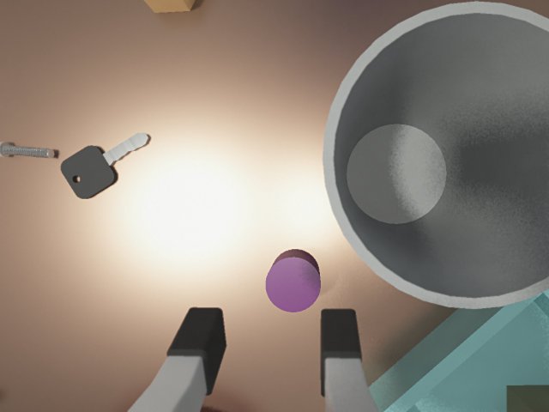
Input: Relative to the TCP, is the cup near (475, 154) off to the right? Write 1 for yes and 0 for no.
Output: 1
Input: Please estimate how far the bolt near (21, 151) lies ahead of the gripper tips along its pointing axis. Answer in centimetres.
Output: 11 cm
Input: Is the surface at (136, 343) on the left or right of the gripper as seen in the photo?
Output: left
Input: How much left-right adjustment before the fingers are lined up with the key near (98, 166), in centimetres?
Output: left 10 cm
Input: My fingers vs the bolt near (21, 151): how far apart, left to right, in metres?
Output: left 0.14 m
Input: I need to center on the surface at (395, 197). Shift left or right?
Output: right
